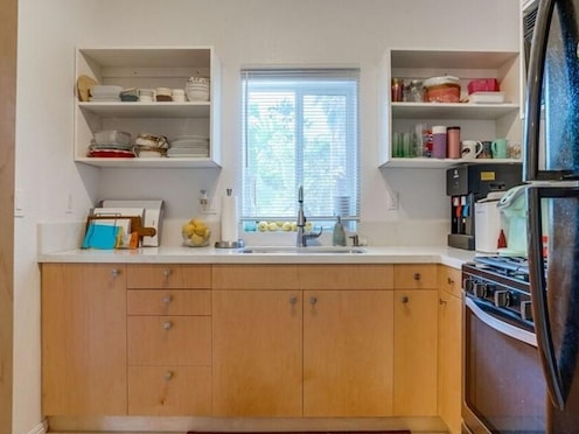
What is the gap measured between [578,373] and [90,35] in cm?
294

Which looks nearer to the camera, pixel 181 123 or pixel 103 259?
pixel 103 259

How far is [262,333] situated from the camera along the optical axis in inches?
77.5

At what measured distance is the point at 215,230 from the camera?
8.54 feet

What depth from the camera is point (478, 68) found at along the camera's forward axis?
2.54m

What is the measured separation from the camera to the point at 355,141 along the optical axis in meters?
2.61

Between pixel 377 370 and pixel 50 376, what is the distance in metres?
1.61

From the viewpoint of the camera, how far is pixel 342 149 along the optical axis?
2627 millimetres

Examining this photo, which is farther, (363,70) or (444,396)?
(363,70)

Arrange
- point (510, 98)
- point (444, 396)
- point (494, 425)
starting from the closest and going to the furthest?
1. point (494, 425)
2. point (444, 396)
3. point (510, 98)

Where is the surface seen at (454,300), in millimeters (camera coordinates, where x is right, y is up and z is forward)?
(736, -371, 1758)

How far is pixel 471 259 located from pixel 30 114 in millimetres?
2172

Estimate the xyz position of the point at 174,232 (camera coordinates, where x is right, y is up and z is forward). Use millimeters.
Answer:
(-749, -102, 2625)

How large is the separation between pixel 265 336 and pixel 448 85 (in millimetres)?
1776

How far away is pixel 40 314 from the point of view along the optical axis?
1991 millimetres

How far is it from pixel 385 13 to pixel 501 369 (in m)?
2.27

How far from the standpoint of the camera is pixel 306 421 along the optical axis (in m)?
2.03

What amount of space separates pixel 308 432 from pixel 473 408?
954 mm

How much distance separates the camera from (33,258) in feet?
6.45

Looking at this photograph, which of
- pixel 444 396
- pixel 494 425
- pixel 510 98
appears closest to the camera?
pixel 494 425

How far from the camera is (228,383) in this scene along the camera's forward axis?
1967 millimetres

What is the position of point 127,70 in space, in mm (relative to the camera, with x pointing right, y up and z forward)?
(-1052, 955, 2620)

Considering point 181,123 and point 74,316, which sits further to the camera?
point 181,123
